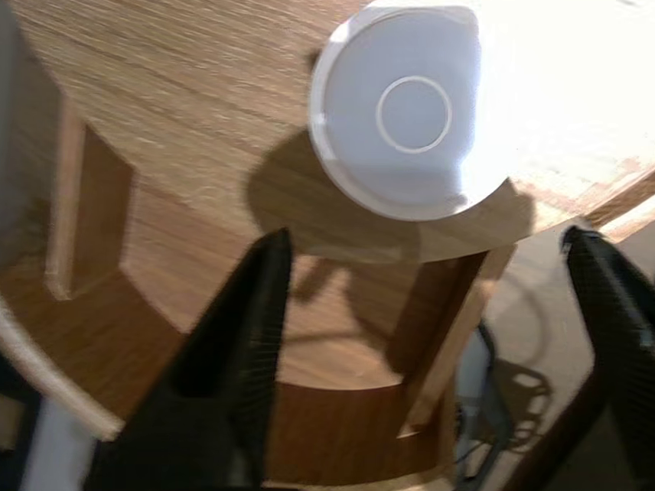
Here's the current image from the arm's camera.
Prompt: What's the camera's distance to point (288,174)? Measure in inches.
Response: 9.3 inches.

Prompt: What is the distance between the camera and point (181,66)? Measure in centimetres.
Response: Maybe 23.5 centimetres.

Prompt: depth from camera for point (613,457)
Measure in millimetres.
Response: I'd say 679 millimetres.

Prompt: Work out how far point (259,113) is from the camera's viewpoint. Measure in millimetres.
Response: 231 millimetres, roughly.

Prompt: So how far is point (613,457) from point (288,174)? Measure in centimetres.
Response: Approximately 71.2 centimetres.

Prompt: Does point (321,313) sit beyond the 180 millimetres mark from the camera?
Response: yes

